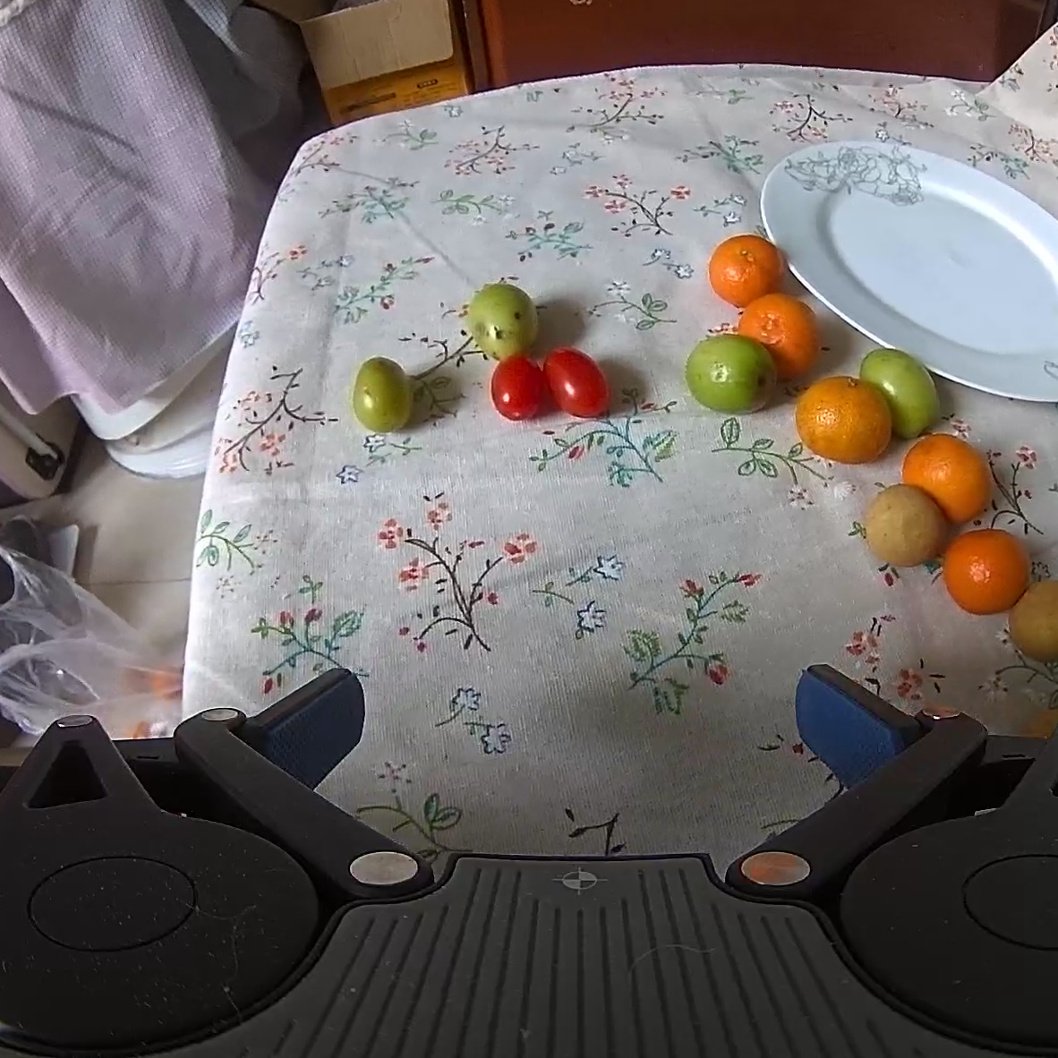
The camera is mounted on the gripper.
Would the green fruit @ (726, 369) go between two walls 1.8cm apart? No.
